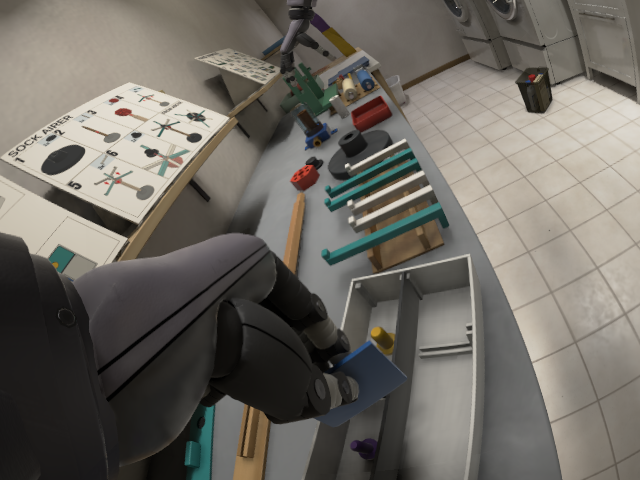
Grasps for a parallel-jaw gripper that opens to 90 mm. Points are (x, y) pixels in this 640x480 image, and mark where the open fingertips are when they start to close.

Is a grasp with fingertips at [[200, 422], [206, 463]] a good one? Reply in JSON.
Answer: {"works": false, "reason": "slips"}

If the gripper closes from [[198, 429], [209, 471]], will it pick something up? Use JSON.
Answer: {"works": false, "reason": "slips"}

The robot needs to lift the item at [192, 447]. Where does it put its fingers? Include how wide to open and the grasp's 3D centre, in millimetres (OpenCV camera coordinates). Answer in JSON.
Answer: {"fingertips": [[192, 478], [198, 434]], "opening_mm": 67, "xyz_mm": [-165, 286, 297]}

